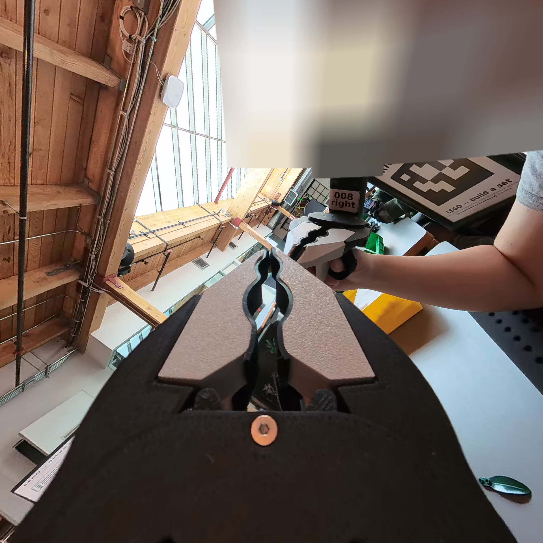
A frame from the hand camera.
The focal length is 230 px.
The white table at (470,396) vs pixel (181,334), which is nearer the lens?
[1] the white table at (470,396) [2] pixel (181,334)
2
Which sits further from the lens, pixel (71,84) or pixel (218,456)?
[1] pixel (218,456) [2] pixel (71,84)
2
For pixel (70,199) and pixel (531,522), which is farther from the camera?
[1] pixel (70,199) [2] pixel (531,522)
1
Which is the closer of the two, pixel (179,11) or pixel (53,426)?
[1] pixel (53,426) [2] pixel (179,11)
2
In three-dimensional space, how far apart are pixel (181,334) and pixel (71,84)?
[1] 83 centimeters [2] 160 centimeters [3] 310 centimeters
3
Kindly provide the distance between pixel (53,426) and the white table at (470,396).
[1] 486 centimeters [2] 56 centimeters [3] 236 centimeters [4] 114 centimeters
1
